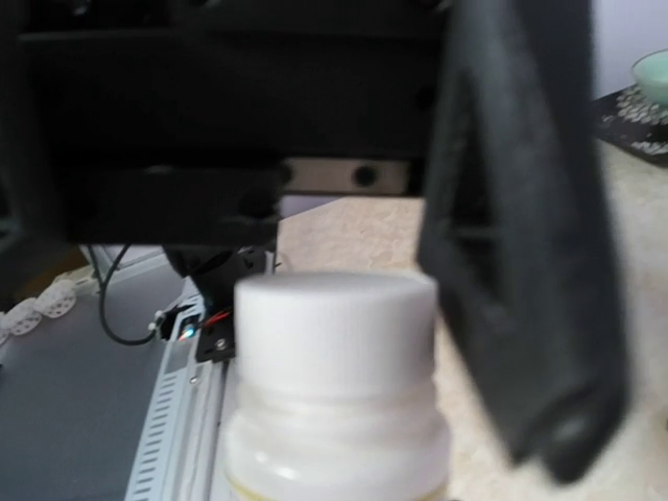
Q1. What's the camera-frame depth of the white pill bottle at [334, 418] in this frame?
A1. approximately 6.0 cm

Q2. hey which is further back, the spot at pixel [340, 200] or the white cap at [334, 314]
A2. the spot at pixel [340, 200]

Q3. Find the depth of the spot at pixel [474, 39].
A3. approximately 7.2 cm

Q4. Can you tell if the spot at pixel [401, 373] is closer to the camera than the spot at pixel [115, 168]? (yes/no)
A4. yes

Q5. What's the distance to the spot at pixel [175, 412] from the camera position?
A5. approximately 50.1 cm

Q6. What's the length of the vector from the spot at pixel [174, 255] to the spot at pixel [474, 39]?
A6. approximately 50.8 cm

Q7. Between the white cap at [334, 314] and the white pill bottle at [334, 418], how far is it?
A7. approximately 1.2 cm

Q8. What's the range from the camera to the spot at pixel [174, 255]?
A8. approximately 54.5 cm

